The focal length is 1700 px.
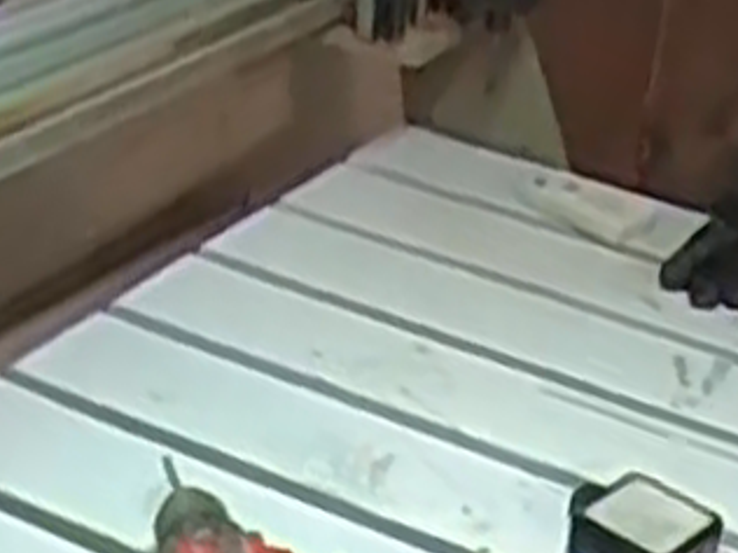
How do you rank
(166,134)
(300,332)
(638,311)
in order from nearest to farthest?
1. (300,332)
2. (638,311)
3. (166,134)

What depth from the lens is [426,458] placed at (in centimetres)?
99.3

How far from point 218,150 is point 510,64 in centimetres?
31.4

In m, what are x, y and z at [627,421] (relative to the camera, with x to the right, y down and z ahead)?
(0.160, 0.090, 1.052)

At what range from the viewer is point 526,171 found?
4.321ft

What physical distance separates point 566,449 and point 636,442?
0.162 ft

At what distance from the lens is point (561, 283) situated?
1.203 meters

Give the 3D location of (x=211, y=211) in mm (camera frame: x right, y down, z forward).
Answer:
(-145, -60, 1589)

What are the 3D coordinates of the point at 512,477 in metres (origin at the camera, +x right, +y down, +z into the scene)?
(0.083, 0.117, 0.985)

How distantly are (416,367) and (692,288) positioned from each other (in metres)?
0.225

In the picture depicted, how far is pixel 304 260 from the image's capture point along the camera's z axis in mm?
1150

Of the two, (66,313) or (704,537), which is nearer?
(704,537)

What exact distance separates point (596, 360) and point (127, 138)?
561 mm

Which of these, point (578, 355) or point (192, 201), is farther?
point (192, 201)

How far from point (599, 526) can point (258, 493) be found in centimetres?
18.7

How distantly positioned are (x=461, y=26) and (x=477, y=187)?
122 mm

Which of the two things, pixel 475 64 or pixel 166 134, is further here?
pixel 166 134

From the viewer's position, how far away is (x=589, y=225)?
1.266 metres

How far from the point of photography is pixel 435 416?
3.382 ft

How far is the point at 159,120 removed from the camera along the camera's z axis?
147.1cm

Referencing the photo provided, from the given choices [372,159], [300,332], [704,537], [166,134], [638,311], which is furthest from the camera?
[166,134]

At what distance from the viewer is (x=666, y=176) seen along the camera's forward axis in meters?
2.924

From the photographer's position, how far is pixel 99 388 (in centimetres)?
102.9
